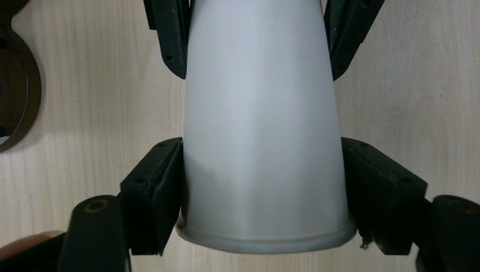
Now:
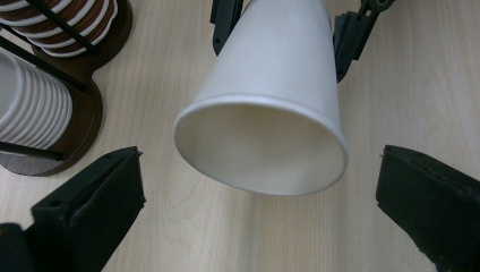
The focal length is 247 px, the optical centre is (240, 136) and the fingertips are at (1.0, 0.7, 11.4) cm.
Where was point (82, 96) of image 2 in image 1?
[4, 55]
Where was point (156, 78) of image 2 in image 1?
[95, 22]
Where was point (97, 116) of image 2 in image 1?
[32, 77]
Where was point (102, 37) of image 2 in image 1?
out of view
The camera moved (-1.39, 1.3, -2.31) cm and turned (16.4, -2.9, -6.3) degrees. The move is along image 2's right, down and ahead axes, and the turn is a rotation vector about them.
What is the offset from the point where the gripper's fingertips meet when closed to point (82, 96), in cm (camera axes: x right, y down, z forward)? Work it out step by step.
Same point in image 1: (4, 55)
Lens distortion: small
Corrected for the turn = (4, 55) rotated by (-16.4, 2.9, 6.3) degrees = (45, 108)
Disparity in x = 45 - 82 = -37 px
Pixels from centre = 45 - 240 = -195 px
Depth = (focal length · move right - pixels from centre · move ahead) / disparity = (247 · (-1.39) - (-195) · (-2.31)) / (-37) = (-343.33 - 450.45) / (-37) = -793.78 / (-37) = 21.5 cm
Right of the camera ≈ -14.0 cm
Down from the camera ≈ -3.5 cm
Offset = (right, down, depth) - fingertips = (-14.0, -3.5, 21.5) - (1.0, 0.7, 11.4) = (-15.0, -4.2, 10.1) cm
Between the fingers? no
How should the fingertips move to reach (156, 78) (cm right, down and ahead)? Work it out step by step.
Same point in image 1: (95, 22)
Lens distortion: small
Corrected for the turn = (95, 22) rotated by (-16.4, 2.9, 6.3) degrees = (131, 89)
Disparity in x = 131 - 156 = -25 px
Pixels from centre = 131 - 240 = -109 px
Depth = (focal length · move right - pixels from centre · move ahead) / disparity = (247 · (-1.39) - (-109) · (-2.31)) / (-25) = (-343.33 - 251.79) / (-25) = -595.12 / (-25) = 23.8 cm
Right of the camera = (x - centre x) · depth / focal length = (156 - 240) · 23.8 / 247 = -8.1 cm
Down from the camera = (y - centre y) · depth / focal length = (78 - 136) · 23.8 / 247 = -5.6 cm
Offset = (right, down, depth) - fingertips = (-8.1, -5.6, 23.8) - (1.0, 0.7, 11.4) = (-9.1, -6.3, 12.4) cm
Between the fingers? no
